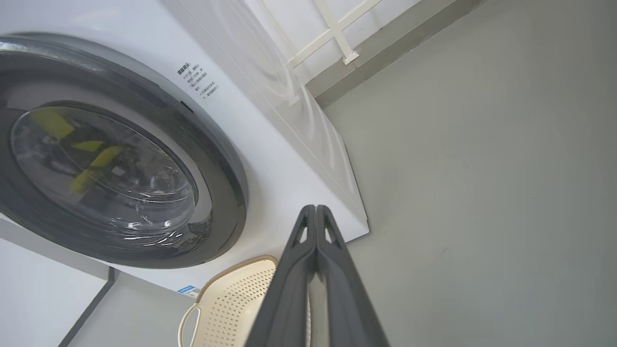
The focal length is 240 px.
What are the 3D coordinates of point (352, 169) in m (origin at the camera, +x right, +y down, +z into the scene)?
(0.132, -0.009, 0.713)

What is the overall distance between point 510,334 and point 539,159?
0.307 m

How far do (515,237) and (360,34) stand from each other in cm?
102.7

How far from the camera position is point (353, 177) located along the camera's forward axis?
2.084ft

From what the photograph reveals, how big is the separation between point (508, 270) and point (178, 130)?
519 mm

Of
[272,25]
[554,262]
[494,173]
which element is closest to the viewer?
[554,262]

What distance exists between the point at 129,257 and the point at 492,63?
103.3 centimetres

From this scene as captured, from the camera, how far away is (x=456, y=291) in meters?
0.370

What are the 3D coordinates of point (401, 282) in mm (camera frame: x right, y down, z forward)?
(172, 204, 432)

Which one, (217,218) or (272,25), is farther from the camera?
(272,25)

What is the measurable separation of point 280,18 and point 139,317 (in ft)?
4.612

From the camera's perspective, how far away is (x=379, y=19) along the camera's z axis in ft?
3.403

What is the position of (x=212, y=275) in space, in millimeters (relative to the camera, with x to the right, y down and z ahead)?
(-254, 272, 613)

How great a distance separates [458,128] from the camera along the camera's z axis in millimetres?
576

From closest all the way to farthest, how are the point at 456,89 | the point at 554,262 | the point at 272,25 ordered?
the point at 554,262
the point at 456,89
the point at 272,25

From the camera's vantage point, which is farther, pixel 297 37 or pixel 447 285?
pixel 297 37

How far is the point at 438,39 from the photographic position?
90.3cm

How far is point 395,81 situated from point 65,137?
94.6cm

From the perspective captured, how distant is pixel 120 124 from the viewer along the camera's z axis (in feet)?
1.078

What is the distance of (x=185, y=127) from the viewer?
301 mm

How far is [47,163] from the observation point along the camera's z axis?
39.3cm

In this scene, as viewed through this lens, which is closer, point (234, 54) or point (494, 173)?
point (234, 54)

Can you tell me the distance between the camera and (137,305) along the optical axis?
1041 millimetres
